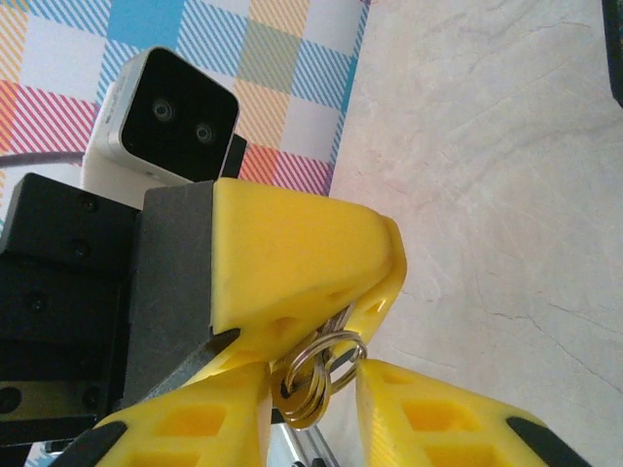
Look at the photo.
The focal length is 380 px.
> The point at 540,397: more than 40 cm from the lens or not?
nope
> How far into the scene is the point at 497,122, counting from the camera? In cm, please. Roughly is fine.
29 cm
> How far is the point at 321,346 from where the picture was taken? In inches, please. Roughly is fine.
3 in
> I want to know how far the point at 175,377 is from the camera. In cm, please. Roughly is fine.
8 cm
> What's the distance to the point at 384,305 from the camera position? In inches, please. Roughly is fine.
4 in
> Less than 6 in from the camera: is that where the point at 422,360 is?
nope
